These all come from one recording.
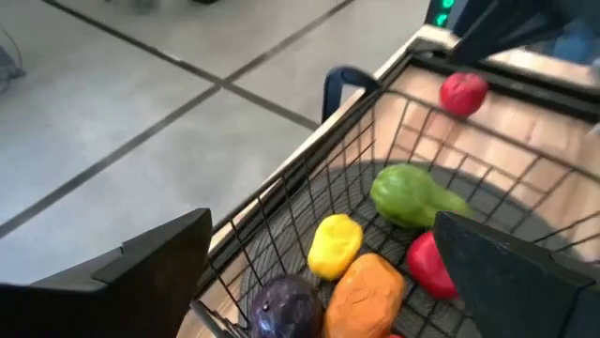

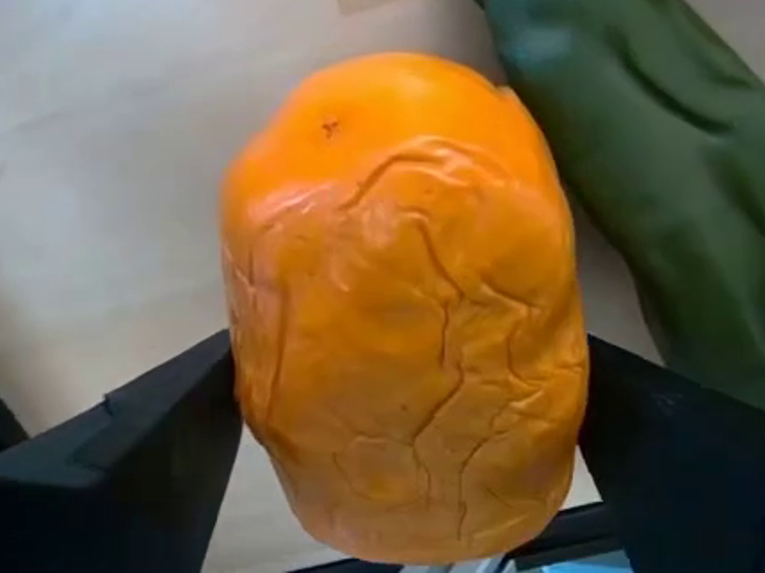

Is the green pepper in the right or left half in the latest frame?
right
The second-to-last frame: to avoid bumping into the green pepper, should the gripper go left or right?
left
